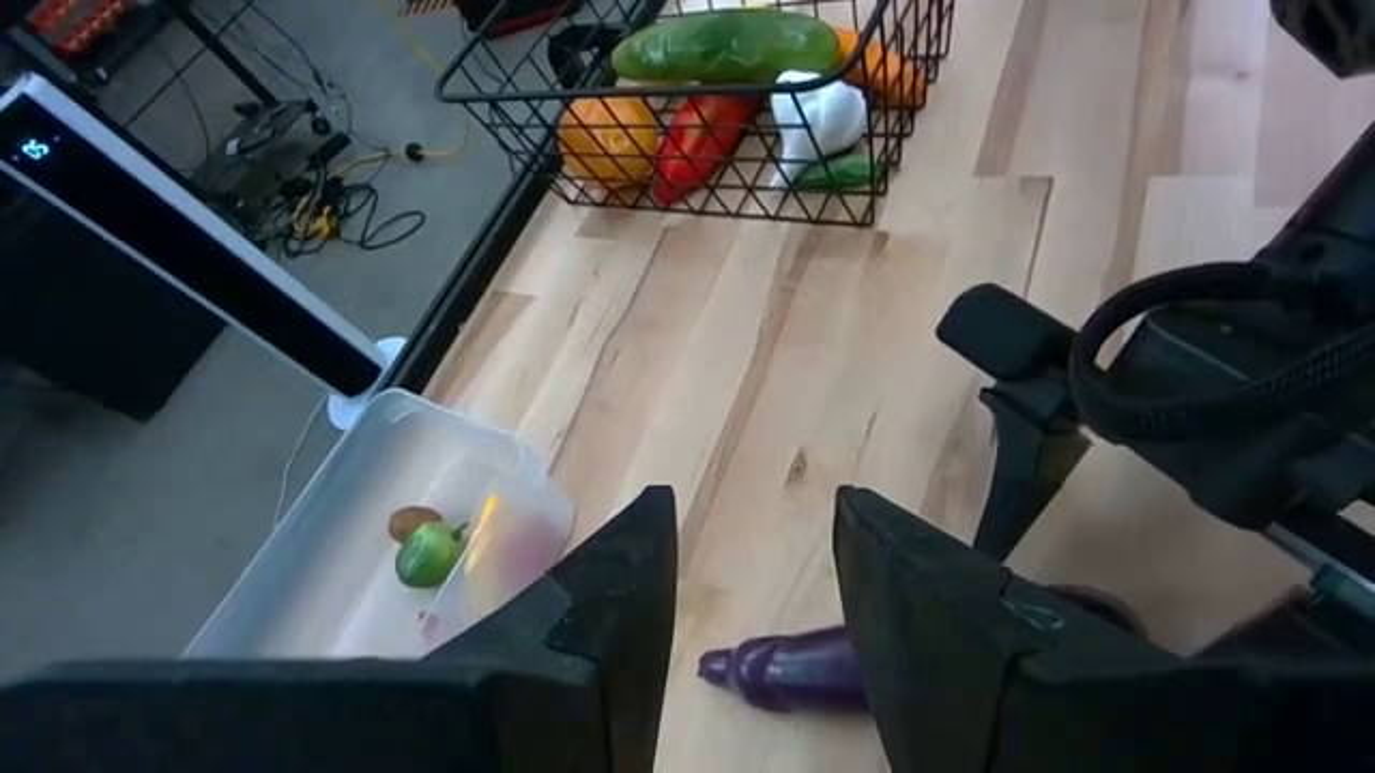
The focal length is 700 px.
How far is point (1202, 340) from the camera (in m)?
0.17
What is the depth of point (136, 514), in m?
1.99
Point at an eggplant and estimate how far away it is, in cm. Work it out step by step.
Position in the image: (789, 673)
Opposite edges: (783, 636), (783, 711)
Apparent size = 711 − 636 = 75 px
Real size ≈ 3.0 cm
Depth = focal length × real size ÷ apparent size = 700 × 3.0 ÷ 75 = 28.0 cm
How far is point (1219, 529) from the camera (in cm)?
26.2
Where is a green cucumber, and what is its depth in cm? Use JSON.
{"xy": [718, 46], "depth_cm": 44.3}
